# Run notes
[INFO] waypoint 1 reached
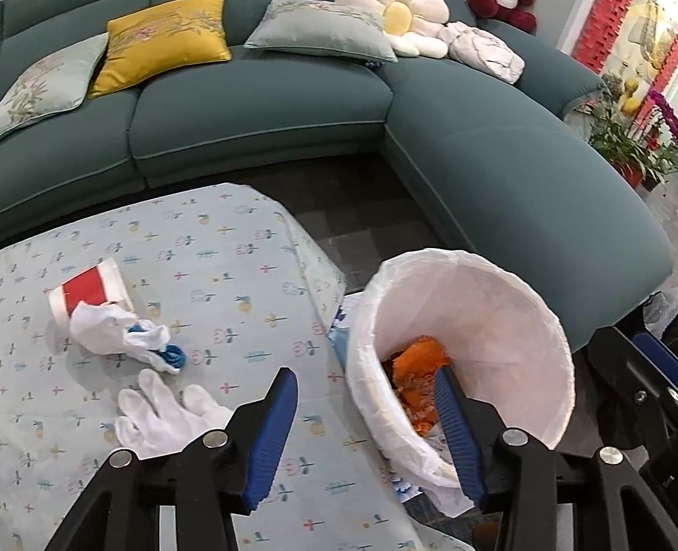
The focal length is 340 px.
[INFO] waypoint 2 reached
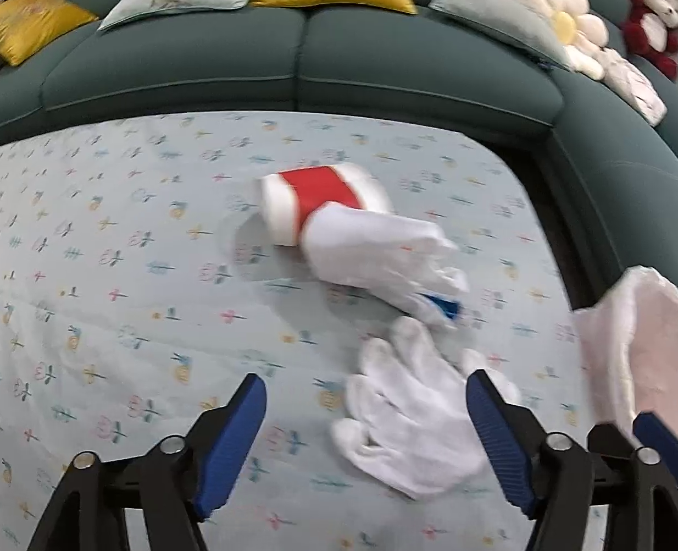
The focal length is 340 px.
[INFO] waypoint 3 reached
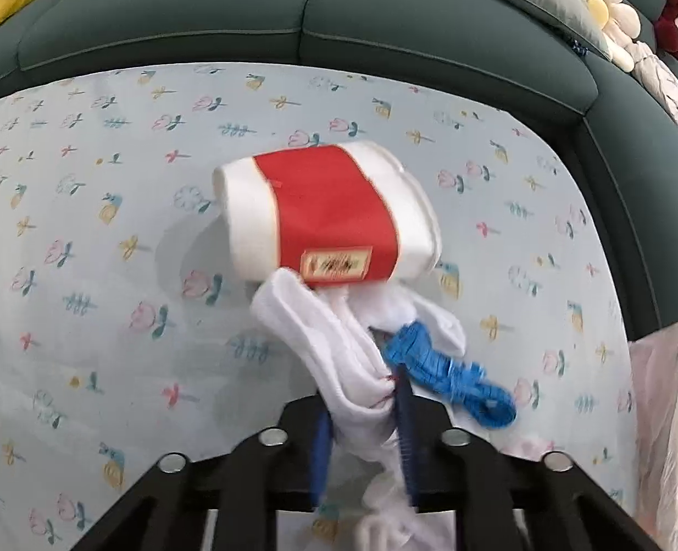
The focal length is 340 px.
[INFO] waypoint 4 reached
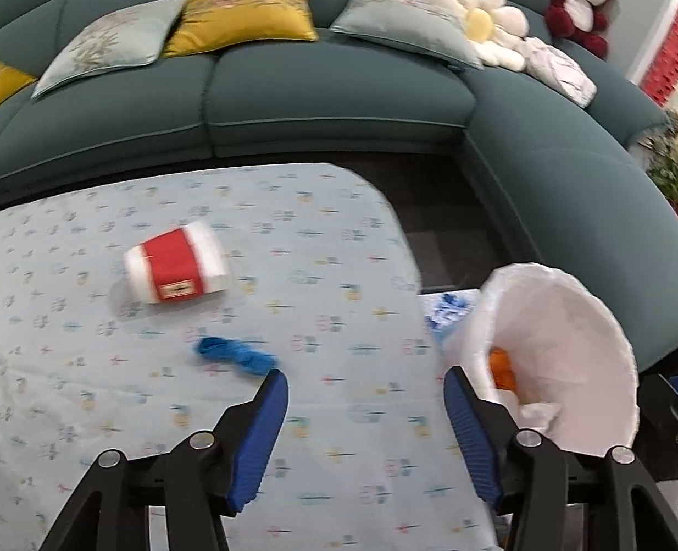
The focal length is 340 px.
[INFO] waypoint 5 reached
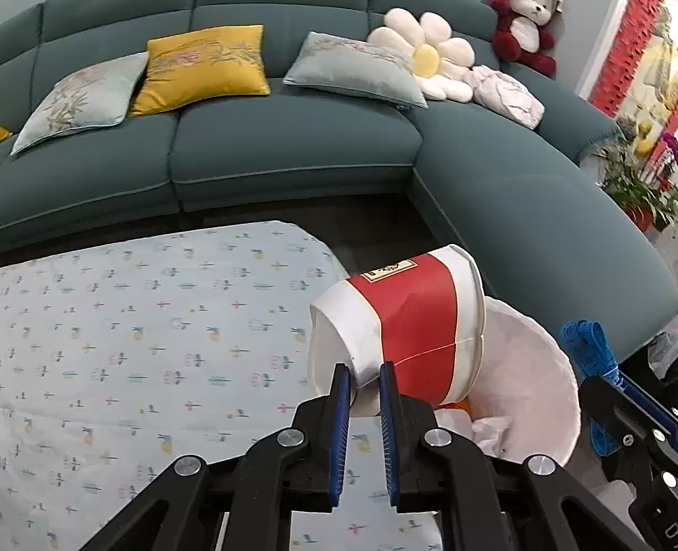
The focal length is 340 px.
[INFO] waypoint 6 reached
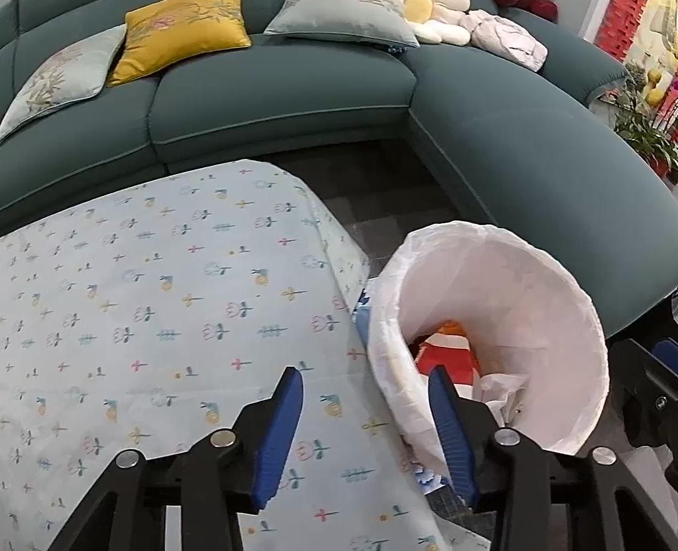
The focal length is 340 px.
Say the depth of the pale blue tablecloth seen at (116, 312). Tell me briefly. About 11.2 inches.
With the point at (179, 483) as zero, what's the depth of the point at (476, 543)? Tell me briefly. Something like 8.1 inches.
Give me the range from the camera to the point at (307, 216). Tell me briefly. 14.6 inches from the camera.
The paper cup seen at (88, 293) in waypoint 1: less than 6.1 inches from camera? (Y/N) N
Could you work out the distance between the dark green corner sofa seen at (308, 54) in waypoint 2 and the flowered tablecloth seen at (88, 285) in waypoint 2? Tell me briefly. Around 25.2 inches.
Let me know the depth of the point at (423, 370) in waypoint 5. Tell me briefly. Roughly 5.6 inches.
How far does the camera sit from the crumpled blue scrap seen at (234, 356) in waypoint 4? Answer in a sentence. It's about 10.3 inches away.
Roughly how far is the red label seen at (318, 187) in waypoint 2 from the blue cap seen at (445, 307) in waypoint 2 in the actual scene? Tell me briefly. About 4.9 inches.
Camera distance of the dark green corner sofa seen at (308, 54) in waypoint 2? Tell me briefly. Close to 24.4 inches.
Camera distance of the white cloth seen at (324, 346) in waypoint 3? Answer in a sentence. It's about 4.2 inches away.
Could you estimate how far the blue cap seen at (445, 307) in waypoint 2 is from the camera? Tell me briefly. Maybe 8.8 inches.
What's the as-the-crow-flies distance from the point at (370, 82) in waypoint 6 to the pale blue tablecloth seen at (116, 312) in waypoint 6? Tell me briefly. About 30.9 inches.
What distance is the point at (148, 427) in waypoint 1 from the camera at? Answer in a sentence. I'd estimate 9.5 inches.
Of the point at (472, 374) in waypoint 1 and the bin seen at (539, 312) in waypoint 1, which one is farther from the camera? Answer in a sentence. The point at (472, 374) in waypoint 1 sits farther back.
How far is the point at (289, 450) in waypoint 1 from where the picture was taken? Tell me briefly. Estimated at 10.0 inches.
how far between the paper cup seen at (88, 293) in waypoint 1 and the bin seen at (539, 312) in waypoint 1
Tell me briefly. Around 19.3 inches, point to point.
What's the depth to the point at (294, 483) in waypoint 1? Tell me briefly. 9.3 inches, roughly.
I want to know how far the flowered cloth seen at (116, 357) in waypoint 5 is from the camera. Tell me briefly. Maybe 12.6 inches.
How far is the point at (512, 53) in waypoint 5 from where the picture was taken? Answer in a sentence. It's 49.8 inches away.
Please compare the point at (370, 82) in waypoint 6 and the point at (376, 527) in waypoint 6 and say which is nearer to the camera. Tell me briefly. the point at (376, 527) in waypoint 6
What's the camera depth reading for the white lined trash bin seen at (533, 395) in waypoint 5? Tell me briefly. Roughly 16.0 inches from the viewpoint.
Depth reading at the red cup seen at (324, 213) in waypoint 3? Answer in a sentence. The camera is 5.1 inches from the red cup seen at (324, 213) in waypoint 3.
